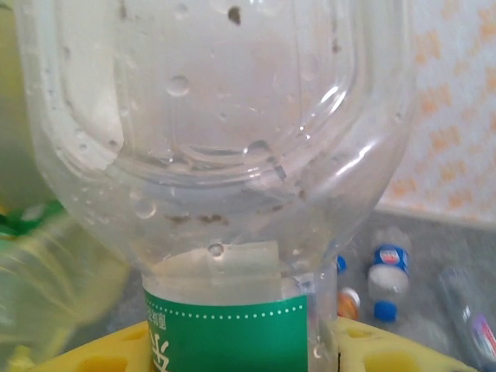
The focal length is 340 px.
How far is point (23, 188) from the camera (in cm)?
37.0
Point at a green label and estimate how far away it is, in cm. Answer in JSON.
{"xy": [225, 359], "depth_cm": 5.6}
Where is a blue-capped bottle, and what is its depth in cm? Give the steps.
Location: (388, 277)
Endpoints: (368, 273), (408, 275)
Span in pixels = sqrt((408 - 368)^2 + (275 - 273)^2) = 40 px
Real span ≈ 5.8 cm
Distance = focal length * real span / span in pixels = 340 * 5.8 / 40 = 49.3 cm
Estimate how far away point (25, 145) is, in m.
0.341
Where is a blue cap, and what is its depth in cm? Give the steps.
Location: (385, 310)
Endpoints: (374, 311), (396, 311)
Span in pixels = 396 - 374 = 22 px
Real span ≈ 3.2 cm
Distance = focal length * real span / span in pixels = 340 * 3.2 / 22 = 49.5 cm
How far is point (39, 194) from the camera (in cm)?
37.4
